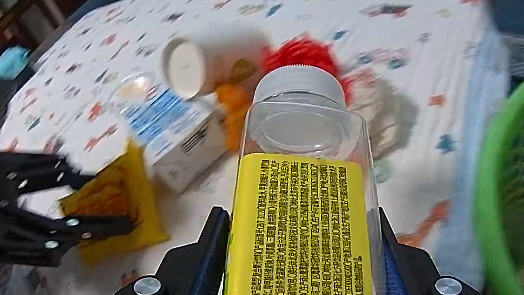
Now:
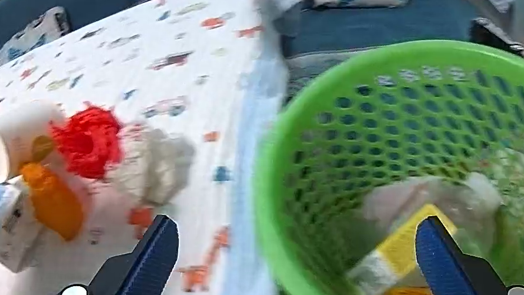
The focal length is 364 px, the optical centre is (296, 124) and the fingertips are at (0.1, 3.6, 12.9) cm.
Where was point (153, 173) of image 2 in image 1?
[377, 125]
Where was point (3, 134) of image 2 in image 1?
[205, 49]
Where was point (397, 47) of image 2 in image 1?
out of view
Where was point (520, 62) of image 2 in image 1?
out of view
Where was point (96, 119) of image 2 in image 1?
[314, 53]
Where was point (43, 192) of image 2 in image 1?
[239, 118]
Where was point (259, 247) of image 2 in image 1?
[474, 229]
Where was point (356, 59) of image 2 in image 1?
out of view
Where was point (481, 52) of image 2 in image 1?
out of view
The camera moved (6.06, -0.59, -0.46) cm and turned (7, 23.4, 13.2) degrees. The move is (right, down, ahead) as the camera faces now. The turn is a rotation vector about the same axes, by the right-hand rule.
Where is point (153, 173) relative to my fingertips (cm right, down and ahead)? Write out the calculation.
Same point in image 1: (377, 125)
Lens distortion: too large to triangulate
Estimated depth ≈ 24.2 cm
Right of the camera ≈ -10.2 cm
Down from the camera ≈ 3.5 cm
Offset = (right, down, depth) - fingertips = (-10.2, 3.5, 24.2) - (0.1, 3.6, 12.9) = (-10.3, -0.1, 11.3) cm
Is that point where the fingertips would close? no
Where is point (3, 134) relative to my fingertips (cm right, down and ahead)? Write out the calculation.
Same point in image 1: (205, 49)
Lens distortion: too large to triangulate
Estimated depth ≈ 22.9 cm
Right of the camera ≈ -24.3 cm
Down from the camera ≈ 0.9 cm
Offset = (right, down, depth) - fingertips = (-24.3, 0.9, 22.9) - (0.1, 3.6, 12.9) = (-24.4, -2.7, 10.0) cm
Is that point where the fingertips would close? no
